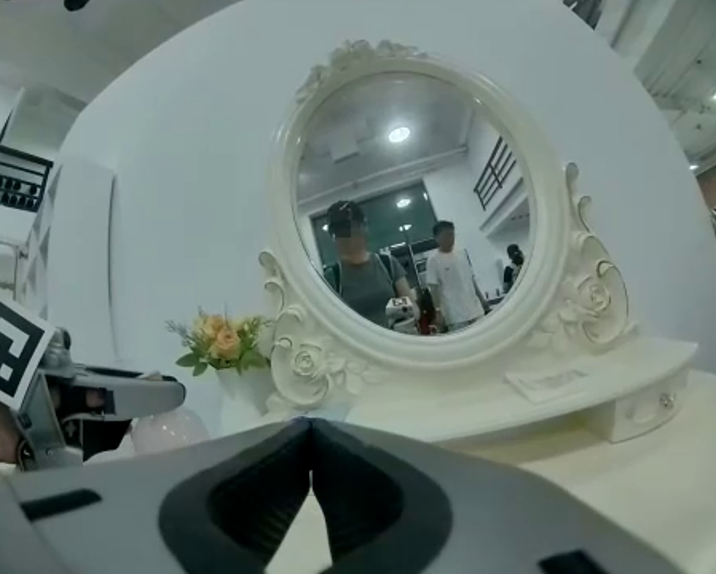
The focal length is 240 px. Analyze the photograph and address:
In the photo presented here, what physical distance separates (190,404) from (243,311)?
0.322m

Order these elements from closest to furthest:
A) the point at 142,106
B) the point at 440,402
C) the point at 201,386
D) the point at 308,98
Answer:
the point at 440,402, the point at 308,98, the point at 201,386, the point at 142,106

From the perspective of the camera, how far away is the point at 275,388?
0.452 m

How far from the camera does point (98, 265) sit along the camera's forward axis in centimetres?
59.6

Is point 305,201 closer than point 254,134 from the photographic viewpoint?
Yes

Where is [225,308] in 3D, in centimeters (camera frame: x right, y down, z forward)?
(-30.1, 4.7, 49.5)

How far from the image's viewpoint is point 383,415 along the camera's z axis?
1.126 ft

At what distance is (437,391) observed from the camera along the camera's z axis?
36.3 cm

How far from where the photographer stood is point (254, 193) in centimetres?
50.1

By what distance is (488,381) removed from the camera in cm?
34.8

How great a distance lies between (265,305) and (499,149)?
1.843 ft

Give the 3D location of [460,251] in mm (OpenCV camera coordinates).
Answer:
(181, -64, 423)

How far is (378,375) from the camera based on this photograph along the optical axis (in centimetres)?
38.5

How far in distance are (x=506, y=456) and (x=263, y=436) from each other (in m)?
0.369

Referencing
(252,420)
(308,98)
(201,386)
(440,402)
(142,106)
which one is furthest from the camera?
(142,106)

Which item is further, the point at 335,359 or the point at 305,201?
the point at 305,201

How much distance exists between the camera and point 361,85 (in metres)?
0.469

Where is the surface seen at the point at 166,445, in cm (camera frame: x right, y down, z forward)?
(-15.4, 13.3, 13.6)

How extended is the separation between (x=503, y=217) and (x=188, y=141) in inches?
34.09

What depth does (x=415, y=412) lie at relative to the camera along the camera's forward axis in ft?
1.097

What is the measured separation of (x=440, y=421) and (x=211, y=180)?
2.362ft

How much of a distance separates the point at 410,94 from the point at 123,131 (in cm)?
133.4
